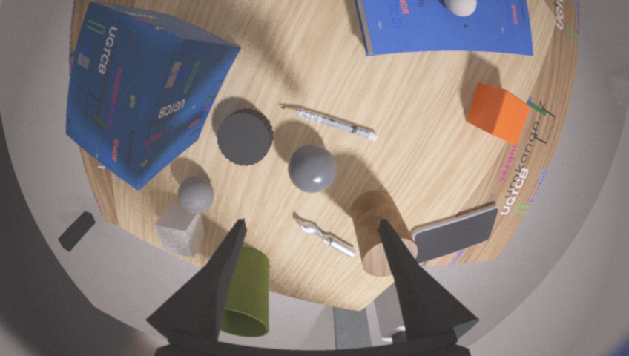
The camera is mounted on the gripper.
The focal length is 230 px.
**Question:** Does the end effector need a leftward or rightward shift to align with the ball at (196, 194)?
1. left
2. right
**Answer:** 1

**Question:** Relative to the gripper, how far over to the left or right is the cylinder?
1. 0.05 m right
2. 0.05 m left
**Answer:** 1

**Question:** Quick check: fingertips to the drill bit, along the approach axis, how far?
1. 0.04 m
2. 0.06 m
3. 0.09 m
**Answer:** 3

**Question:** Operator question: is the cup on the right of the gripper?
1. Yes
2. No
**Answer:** 2

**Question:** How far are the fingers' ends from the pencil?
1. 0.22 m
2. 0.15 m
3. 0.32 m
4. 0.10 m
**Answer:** 4

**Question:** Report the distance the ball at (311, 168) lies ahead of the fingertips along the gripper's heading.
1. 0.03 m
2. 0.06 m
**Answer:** 2

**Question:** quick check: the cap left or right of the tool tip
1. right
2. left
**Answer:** 2

